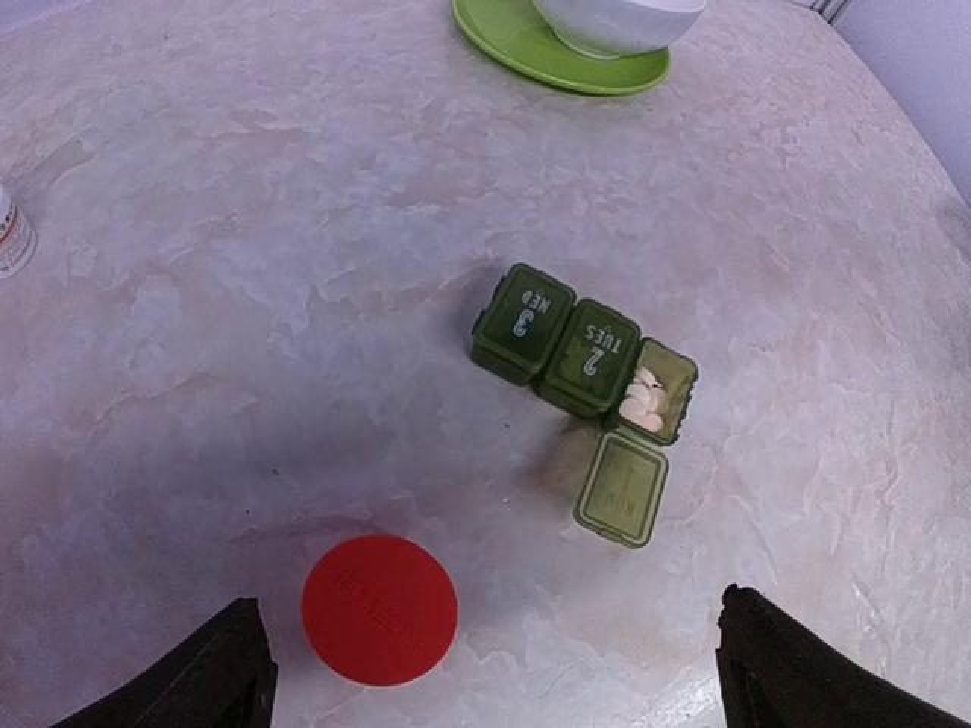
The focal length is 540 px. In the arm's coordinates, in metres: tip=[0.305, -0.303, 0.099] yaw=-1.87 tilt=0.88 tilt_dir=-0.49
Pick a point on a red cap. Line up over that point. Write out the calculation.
Red cap: at (380, 598)
Going straight down, the gripper lands at: (442, 611)
Offset right in the image ≈ -0.020 m
Offset up in the image ≈ 0.004 m
Image right, in the arm's axes = (cos(yaw), sin(yaw)) = (cos(-1.87), sin(-1.87)) = (-0.295, -0.956)
Image up, in the arm's axes = (-sin(yaw), cos(yaw)) = (0.956, -0.295)
Move = offset right × image right + offset up × image up = -0.020 × (-0.295, -0.956) + 0.004 × (0.956, -0.295) = (0.010, 0.018) m
Goal = tip + move = (0.305, -0.303) + (0.010, 0.018) = (0.315, -0.285) m
Length of the move = √(0.010² + 0.018²) = 0.021 m
Lined up before the move (within 0.02 m)? 0.021 ≥ 0.02, so no
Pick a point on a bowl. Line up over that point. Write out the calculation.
Bowl: at (601, 29)
Going straight down, the gripper lands at: (442, 611)
Offset right in the image ≈ 0.081 m
Offset up in the image ≈ 0.291 m
Image right, in the arm's axes = (cos(yaw), sin(yaw)) = (cos(-1.87), sin(-1.87)) = (-0.295, -0.956)
Image up, in the arm's axes = (-sin(yaw), cos(yaw)) = (0.956, -0.295)
Move = offset right × image right + offset up × image up = 0.081 × (-0.295, -0.956) + 0.291 × (0.956, -0.295) = (0.254, -0.163) m
Goal = tip + move = (0.305, -0.303) + (0.254, -0.163) = (0.559, -0.466) m
Length of the move = √(0.254² + (-0.163)²) = 0.302 m
Lined up before the move (within 0.02 m)? 0.302 ≥ 0.02, so no
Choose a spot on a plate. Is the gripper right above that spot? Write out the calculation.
Plate: at (507, 29)
Going straight down, the gripper lands at: (442, 611)
Offset right in the image ≈ 0.035 m
Offset up in the image ≈ 0.329 m
Image right, in the arm's axes = (cos(yaw), sin(yaw)) = (cos(-1.87), sin(-1.87)) = (-0.295, -0.956)
Image up, in the arm's axes = (-sin(yaw), cos(yaw)) = (0.956, -0.295)
Move = offset right × image right + offset up × image up = 0.035 × (-0.295, -0.956) + 0.329 × (0.956, -0.295) = (0.304, -0.131) m
Goal = tip + move = (0.305, -0.303) + (0.304, -0.131) = (0.609, -0.434) m
Length of the move = √(0.304² + (-0.131)²) = 0.331 m
Lined up (within 0.02 m)? 0.331 ≥ 0.02, so no
